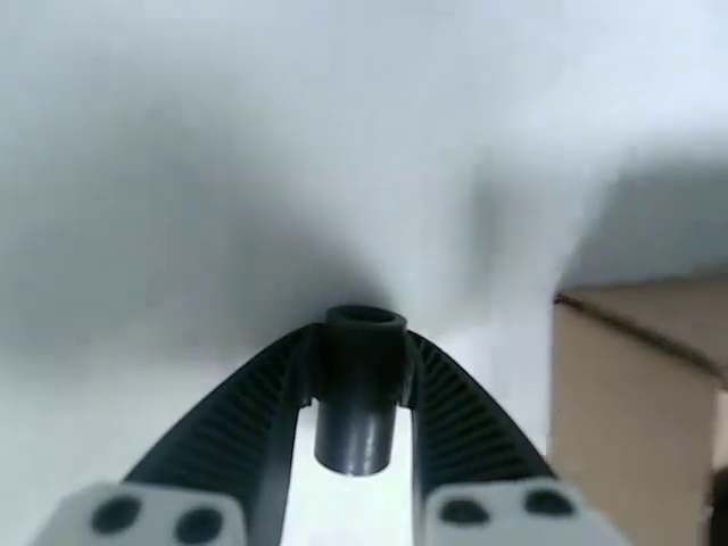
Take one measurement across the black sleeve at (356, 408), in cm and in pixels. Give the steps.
Physical size ≈ 4.6 cm
Opposite edges: (347, 475), (371, 307)
Size in the image = sqrt((371 - 347)^2 + (475 - 307)^2) = 170 px
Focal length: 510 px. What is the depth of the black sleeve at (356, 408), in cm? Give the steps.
Depth = focal length * physical size / size in the image = 510 * 4.6 / 170 = 13.8 cm
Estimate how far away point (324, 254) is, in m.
0.150
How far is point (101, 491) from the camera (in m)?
0.075
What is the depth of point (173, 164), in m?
0.137
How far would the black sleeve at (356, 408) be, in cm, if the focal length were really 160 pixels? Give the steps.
Depth = focal length * physical size / size in the image = 160 * 4.6 / 170 = 4.3 cm
